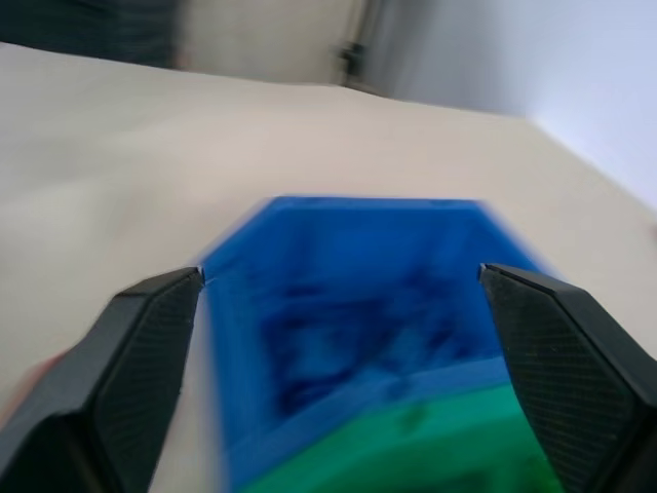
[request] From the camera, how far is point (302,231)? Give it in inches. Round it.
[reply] Approximately 8 in
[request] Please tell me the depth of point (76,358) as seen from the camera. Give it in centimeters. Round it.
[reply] Approximately 6 cm
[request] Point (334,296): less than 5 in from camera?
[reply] Nope
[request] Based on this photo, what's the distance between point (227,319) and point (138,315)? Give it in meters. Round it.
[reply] Approximately 0.09 m
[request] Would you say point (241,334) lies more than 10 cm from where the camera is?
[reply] Yep
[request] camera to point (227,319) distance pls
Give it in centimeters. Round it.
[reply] Approximately 16 cm
